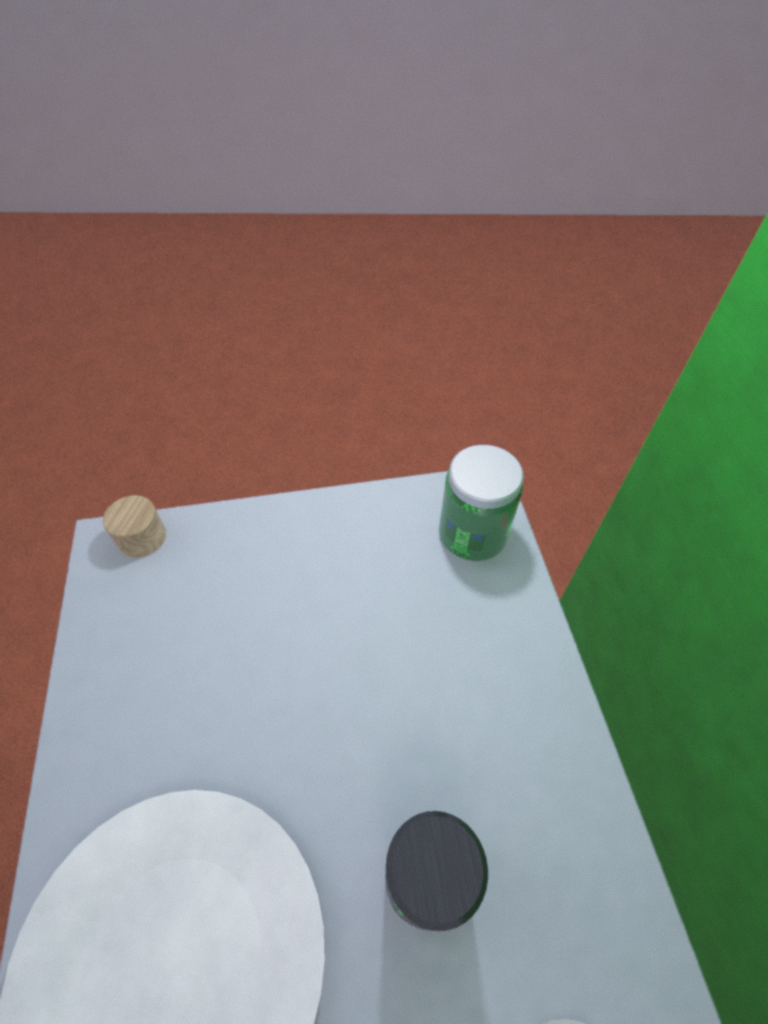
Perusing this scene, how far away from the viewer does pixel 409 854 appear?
37.2 centimetres

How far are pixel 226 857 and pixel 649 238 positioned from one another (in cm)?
253.3

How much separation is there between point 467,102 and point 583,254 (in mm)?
679

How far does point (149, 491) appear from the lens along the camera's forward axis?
1.53 m

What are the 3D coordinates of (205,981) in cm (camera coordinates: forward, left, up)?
(42.7, 13.2, -34.7)

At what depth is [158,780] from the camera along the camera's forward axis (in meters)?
0.51

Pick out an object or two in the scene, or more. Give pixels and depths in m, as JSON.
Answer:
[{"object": "can", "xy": [436, 871], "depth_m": 0.367}]

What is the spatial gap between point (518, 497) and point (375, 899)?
0.37 metres

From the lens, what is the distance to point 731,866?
69.6 cm

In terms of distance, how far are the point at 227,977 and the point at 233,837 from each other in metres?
0.09

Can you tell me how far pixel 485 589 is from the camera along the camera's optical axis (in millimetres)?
621

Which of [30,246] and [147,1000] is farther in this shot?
[30,246]

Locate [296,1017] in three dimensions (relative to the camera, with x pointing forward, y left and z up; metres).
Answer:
(0.407, 0.062, -0.356)

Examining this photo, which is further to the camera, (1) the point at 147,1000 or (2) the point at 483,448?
(2) the point at 483,448

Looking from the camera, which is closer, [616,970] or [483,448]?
[616,970]

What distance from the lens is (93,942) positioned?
44.0 cm

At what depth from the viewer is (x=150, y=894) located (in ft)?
1.50

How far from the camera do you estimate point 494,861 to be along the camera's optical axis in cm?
47.5
